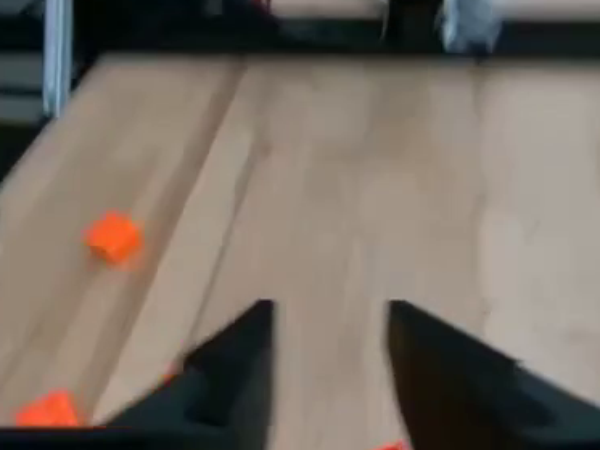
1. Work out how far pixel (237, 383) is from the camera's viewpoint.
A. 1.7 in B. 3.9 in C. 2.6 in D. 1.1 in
C
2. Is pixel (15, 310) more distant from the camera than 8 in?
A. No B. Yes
B
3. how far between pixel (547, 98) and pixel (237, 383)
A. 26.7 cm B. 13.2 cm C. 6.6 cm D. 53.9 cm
D
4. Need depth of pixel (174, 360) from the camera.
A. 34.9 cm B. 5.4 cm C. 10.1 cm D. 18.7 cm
A
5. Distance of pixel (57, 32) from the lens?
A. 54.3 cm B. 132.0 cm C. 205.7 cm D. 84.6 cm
A
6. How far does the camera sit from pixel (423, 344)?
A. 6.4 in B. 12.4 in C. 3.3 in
C
